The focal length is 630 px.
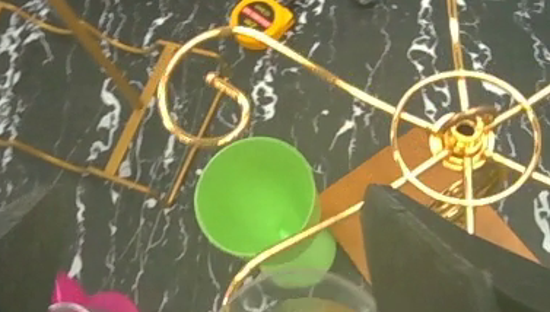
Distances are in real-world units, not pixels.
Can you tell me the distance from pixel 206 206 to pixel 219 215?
0.037ft

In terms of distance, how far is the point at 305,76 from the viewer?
0.641m

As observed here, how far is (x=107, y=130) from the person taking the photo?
2.176 ft

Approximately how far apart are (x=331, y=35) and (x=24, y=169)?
0.358m

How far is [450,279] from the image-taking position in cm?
9.5

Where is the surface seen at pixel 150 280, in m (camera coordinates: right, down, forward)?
(-0.119, 0.117, 0.598)

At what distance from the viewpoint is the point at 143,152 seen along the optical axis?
646mm

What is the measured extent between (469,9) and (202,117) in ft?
0.937

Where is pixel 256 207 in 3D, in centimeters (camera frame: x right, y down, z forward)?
(-1.5, 3.7, 46.1)

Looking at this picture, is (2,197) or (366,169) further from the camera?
(2,197)

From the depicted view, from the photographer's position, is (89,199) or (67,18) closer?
(67,18)

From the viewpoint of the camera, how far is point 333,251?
540mm

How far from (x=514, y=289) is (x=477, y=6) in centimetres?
59.2

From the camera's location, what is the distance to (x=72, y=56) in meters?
0.705

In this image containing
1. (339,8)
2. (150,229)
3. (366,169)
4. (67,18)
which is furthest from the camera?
(339,8)

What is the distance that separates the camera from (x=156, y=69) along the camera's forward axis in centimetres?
67.3

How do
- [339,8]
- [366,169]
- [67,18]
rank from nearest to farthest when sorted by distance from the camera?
[67,18] < [366,169] < [339,8]

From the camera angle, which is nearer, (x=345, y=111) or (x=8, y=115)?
(x=345, y=111)

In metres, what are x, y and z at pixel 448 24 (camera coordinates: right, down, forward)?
(0.169, -0.131, 0.630)

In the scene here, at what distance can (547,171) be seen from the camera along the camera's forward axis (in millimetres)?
565

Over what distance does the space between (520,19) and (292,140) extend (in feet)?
0.807

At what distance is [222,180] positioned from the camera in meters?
0.451

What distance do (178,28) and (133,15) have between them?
0.062 meters
